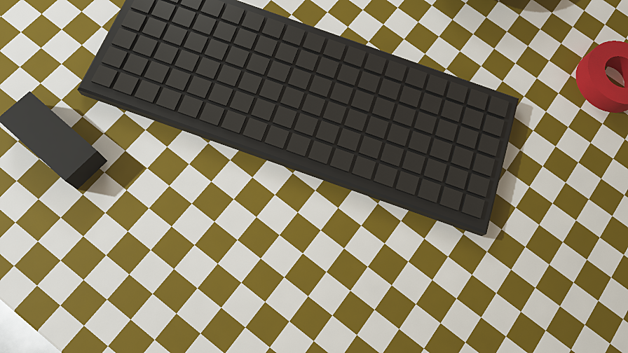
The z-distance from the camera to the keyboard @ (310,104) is 0.425 m.
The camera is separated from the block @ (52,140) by 0.388 m.
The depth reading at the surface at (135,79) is 0.418 m.
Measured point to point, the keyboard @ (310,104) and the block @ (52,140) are 0.205 m apart.
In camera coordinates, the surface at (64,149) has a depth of 0.387 m.
